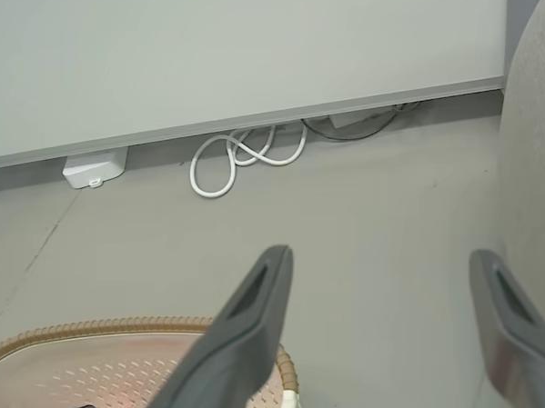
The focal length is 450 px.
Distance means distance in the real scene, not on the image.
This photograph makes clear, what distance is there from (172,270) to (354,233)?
0.818ft

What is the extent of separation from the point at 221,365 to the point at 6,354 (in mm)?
399

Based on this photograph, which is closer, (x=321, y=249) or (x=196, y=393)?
(x=196, y=393)

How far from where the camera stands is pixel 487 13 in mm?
548

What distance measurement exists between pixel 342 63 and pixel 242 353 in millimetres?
605

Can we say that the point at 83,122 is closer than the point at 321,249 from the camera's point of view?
No

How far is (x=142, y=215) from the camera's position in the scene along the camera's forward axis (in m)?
0.746

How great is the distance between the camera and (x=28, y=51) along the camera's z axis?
700 millimetres

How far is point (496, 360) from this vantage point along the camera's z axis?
0.074 meters

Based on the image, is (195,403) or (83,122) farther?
(83,122)

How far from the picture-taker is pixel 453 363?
16.17 inches

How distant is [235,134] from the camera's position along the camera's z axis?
80.6 cm

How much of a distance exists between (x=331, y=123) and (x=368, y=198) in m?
0.201

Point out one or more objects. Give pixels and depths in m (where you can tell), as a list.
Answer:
- pale wall panel [169, 24]: 0.637 m
- coiled white cable [242, 155]

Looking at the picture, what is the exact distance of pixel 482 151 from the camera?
0.615 meters

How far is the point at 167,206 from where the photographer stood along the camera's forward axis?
0.744 metres

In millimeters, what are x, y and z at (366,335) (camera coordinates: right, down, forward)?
(99, 144, 469)

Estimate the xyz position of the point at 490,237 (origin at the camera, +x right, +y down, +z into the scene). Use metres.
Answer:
(0.264, 0.040, 0.502)
